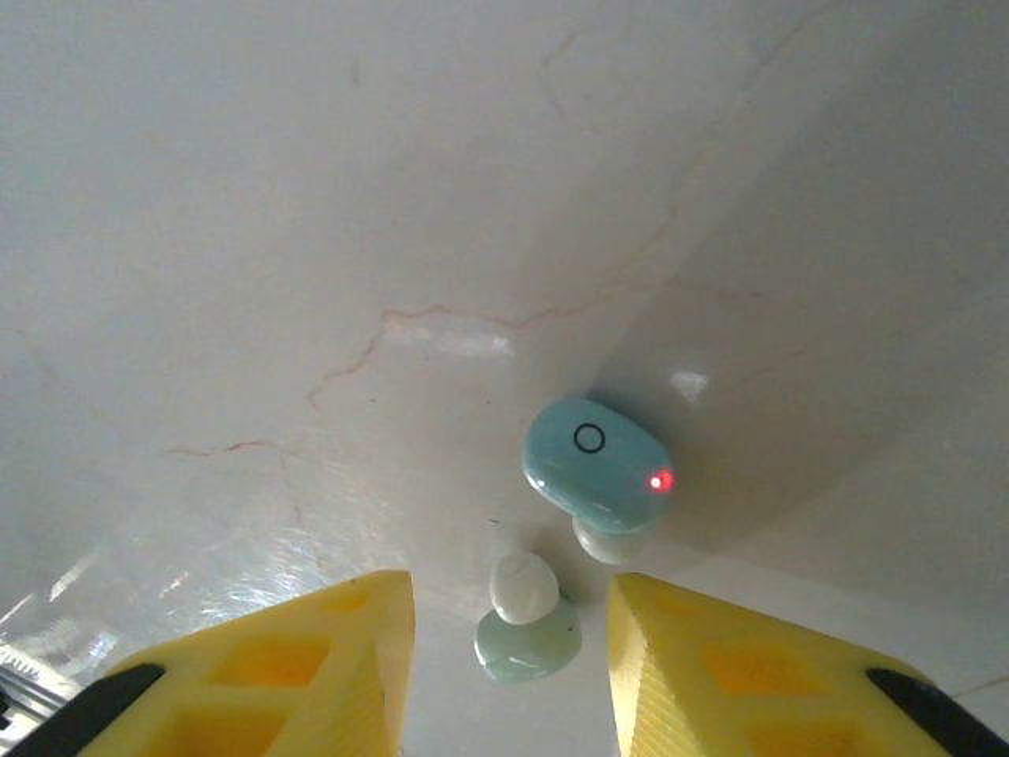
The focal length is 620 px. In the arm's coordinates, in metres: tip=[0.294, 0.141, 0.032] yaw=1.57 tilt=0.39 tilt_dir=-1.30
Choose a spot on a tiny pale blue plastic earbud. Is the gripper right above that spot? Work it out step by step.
Tiny pale blue plastic earbud: at (590, 458)
Going straight down, the gripper lands at: (546, 524)
Offset right in the picture ≈ 0.009 m
Offset up in the picture ≈ 0.025 m
Picture right, in the arm's axes = (cos(yaw), sin(yaw)) = (cos(1.57), sin(1.57)) = (0.001, 1.000)
Picture up, in the arm's axes = (-sin(yaw), cos(yaw)) = (-1.000, 0.001)
Move = offset right · picture right + offset up · picture up = 0.009 · (0.001, 1.000) + 0.025 · (-1.000, 0.001) = (-0.025, 0.009) m
Goal = tip + move = (0.294, 0.141) + (-0.025, 0.009) = (0.269, 0.150) m
Distance to move = √((-0.025)² + 0.009²) = 0.027 m
Lined up (within 0.02 m)? 0.027 ≥ 0.02, so no
